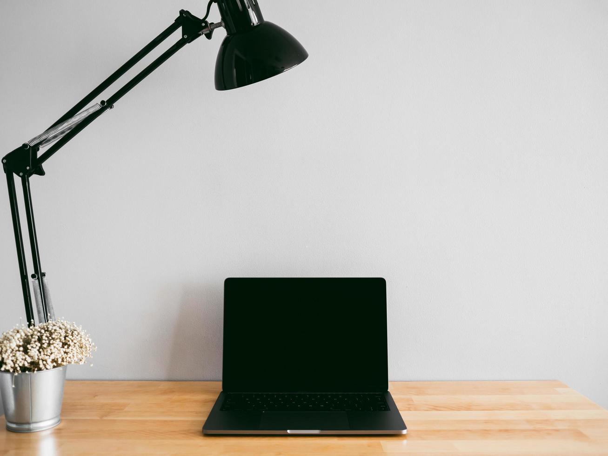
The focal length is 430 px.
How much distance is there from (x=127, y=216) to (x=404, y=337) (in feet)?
2.48

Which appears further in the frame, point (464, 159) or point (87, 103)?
point (464, 159)

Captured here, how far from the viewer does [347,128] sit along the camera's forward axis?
1065 millimetres

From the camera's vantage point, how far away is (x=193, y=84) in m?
1.07

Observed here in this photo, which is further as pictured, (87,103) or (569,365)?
(569,365)

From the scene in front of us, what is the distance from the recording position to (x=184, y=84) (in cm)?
107

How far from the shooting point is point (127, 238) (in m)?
1.08

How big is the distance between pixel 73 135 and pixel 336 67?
24.0 inches

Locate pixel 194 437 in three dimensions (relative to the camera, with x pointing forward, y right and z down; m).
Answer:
(0.79, -0.20, 0.38)

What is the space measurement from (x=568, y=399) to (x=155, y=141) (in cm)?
112

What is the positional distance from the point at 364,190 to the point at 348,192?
42mm

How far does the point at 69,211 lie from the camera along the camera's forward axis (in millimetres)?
1084

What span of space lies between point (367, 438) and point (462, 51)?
2.94 feet

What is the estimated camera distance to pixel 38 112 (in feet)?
3.56

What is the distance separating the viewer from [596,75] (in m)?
1.06

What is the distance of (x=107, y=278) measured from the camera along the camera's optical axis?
1.09m

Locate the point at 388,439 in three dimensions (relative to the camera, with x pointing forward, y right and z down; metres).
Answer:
(0.78, 0.15, 0.38)

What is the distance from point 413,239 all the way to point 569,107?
1.63 feet

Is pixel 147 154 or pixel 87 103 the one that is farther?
pixel 147 154

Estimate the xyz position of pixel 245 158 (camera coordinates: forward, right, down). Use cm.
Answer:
(107, -14, -17)

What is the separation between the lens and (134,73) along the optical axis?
3.50ft
